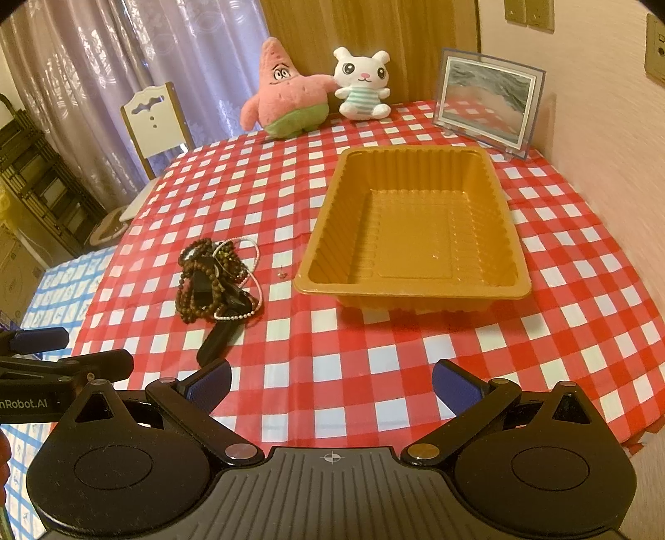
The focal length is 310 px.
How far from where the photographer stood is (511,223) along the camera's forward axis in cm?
27.5

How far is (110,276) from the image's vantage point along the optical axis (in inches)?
18.08

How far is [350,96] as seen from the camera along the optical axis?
0.58 meters

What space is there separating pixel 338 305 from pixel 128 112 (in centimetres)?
174.9

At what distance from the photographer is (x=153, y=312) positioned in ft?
1.27

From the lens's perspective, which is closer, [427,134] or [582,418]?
[582,418]

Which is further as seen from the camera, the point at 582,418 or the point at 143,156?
the point at 143,156

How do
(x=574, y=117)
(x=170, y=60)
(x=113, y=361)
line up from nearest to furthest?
1. (x=113, y=361)
2. (x=574, y=117)
3. (x=170, y=60)

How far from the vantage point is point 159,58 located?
1086 mm

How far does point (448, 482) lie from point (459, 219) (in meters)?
0.39

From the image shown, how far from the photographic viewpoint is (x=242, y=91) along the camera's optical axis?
1.33 m

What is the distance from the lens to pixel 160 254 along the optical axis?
0.47m

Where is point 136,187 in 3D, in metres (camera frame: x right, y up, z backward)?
(-1.289, 0.661, -1.677)

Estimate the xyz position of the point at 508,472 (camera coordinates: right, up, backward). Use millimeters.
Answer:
(34, -35, -45)

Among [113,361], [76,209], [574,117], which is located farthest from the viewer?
[76,209]

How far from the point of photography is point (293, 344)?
316mm

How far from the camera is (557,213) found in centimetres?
35.6

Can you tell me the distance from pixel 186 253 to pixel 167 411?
0.43 meters

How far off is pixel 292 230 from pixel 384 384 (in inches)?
10.19

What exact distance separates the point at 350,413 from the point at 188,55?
1.71 meters

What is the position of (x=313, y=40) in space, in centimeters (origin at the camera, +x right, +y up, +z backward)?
(-4.4, 56.9, -54.6)

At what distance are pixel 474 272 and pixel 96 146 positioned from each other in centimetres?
218.6

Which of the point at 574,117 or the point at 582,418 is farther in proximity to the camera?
the point at 574,117
